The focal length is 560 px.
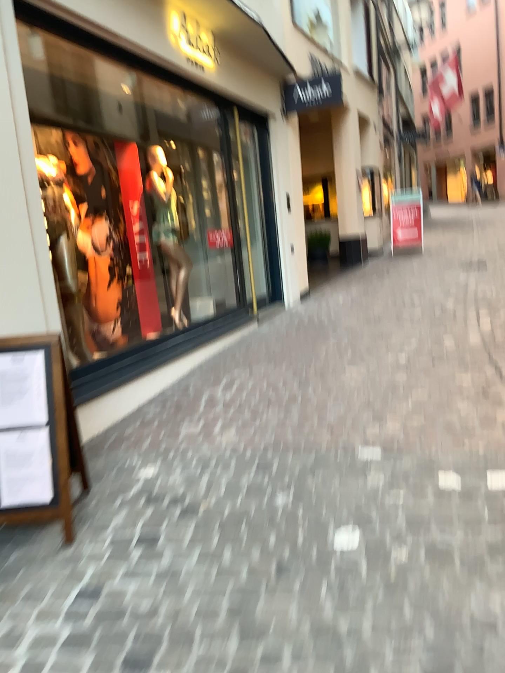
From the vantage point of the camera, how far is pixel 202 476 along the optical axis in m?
2.80

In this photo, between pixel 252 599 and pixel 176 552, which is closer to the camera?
pixel 252 599

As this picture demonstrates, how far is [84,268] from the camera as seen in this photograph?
15.0 ft

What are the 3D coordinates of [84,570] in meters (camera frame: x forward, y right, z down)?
(2.09, -0.62, 0.90)

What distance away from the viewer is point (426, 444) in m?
3.00

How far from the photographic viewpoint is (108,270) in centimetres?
490

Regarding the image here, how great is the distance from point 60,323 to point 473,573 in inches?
124

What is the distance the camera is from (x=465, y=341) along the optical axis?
487 centimetres

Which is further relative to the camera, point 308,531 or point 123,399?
point 123,399

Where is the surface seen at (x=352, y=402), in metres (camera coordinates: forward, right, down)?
(3.69, 0.66, 0.48)

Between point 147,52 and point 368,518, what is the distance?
357 cm

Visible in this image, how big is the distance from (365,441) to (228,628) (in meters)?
1.54

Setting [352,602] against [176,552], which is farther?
[176,552]

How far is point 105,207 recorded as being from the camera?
4.94m

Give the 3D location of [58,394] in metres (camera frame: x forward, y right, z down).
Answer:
(2.29, -0.79, 0.27)

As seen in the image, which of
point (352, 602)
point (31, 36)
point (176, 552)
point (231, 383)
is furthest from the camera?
point (231, 383)

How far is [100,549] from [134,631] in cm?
51

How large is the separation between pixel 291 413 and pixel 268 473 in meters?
0.85

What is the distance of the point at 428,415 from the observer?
11.1ft

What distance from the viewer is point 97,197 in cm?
484

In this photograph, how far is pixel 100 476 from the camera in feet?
9.43

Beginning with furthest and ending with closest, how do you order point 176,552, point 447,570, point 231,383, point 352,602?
1. point 231,383
2. point 176,552
3. point 447,570
4. point 352,602

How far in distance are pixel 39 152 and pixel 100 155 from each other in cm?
105
